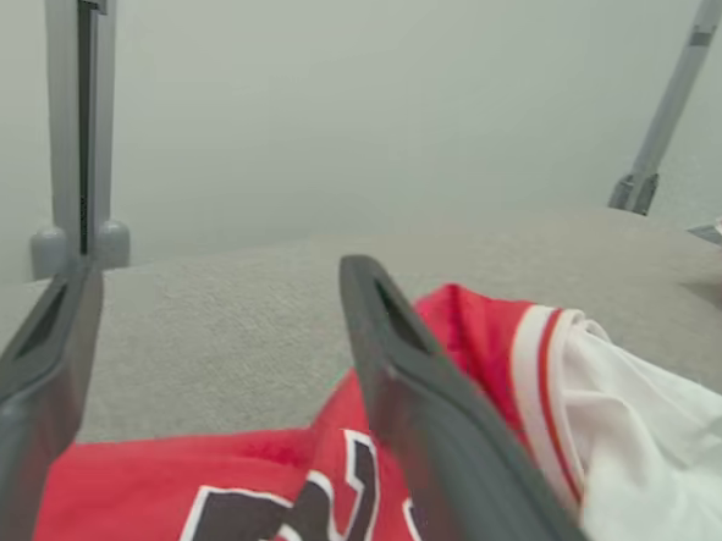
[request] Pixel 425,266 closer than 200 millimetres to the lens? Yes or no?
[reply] no
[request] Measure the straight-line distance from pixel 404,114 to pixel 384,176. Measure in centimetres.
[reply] 9.2 centimetres
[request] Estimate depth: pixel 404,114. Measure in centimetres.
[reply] 83.1 centimetres
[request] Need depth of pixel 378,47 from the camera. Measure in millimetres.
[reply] 748 millimetres
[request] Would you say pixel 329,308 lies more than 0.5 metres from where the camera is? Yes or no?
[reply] no
